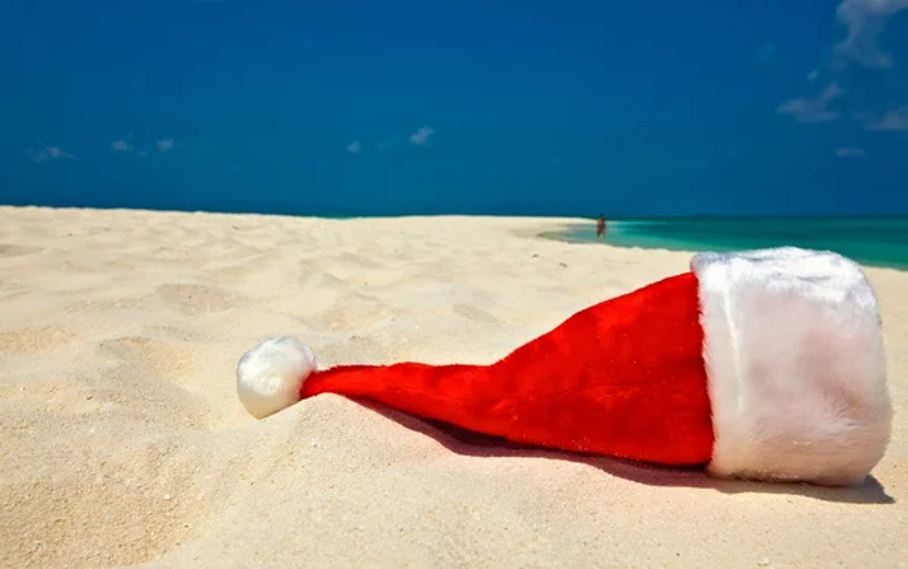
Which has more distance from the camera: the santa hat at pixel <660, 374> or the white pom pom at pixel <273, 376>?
The white pom pom
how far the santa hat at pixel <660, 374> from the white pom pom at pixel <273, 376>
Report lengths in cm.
28.8 cm
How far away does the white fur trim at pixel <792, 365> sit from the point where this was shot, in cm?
59.2 cm
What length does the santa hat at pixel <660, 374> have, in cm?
40.0 cm
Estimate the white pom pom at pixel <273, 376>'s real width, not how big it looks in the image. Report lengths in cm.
5.2 cm
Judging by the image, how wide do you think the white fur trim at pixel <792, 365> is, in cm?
10.7 cm
